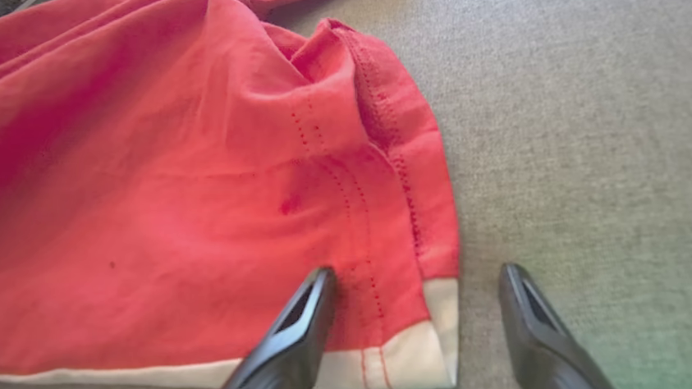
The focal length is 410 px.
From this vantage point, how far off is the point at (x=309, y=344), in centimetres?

About 8.3 centimetres

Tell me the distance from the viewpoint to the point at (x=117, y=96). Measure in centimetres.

About 18.2 centimetres

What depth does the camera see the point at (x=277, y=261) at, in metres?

About 0.113 metres

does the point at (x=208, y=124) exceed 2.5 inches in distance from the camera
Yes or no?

Yes

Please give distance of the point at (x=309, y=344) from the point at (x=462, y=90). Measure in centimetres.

About 9.6 centimetres

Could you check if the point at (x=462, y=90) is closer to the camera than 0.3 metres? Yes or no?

Yes

